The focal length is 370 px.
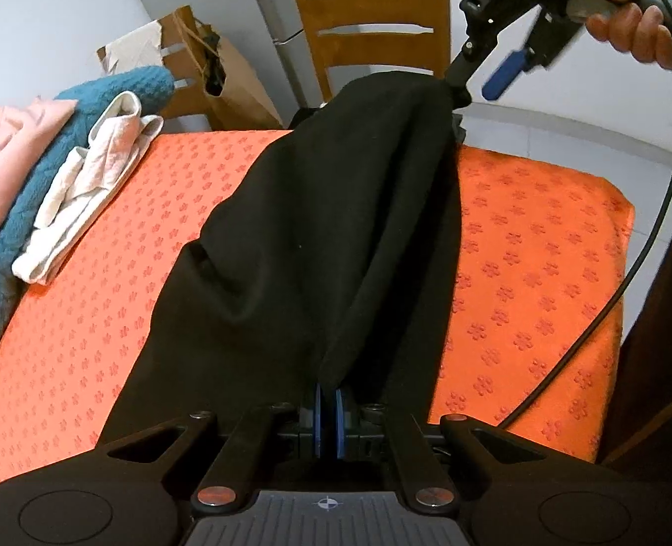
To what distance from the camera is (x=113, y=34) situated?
3.079 ft

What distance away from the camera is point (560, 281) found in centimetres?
20.8

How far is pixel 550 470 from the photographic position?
2.44 inches

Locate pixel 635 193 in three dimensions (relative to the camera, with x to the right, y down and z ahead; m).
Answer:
(1.200, -0.347, 1.119)

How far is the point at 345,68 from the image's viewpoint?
3.142ft

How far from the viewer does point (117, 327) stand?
0.932 feet

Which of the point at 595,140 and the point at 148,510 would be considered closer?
the point at 148,510

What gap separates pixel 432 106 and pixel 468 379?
201mm

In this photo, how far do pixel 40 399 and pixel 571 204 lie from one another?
0.494 metres

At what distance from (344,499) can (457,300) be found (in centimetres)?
17.6

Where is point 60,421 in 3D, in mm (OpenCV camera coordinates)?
(-241, 125, 242)

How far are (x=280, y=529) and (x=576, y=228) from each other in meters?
0.263

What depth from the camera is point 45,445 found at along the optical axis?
232 mm

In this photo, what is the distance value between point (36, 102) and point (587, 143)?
1822 mm

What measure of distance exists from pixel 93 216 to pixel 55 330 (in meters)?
0.155

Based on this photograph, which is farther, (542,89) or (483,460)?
(542,89)

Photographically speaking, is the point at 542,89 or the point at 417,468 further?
the point at 542,89

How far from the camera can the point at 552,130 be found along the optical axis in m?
1.375

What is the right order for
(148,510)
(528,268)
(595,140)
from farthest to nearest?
(595,140), (528,268), (148,510)

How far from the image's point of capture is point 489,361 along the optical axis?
0.193 metres

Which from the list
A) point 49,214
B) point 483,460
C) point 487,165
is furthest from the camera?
point 49,214

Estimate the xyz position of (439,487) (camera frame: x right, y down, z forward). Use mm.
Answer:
(20, 40, 61)

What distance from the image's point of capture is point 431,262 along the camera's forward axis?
0.227m
